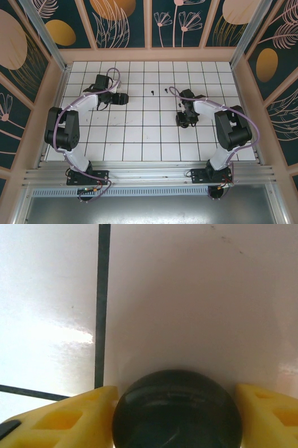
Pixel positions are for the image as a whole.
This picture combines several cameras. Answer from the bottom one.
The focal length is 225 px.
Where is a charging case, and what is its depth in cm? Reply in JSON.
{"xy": [177, 409], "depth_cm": 7.2}
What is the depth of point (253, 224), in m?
0.07
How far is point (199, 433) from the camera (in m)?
0.07
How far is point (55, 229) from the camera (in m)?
0.07
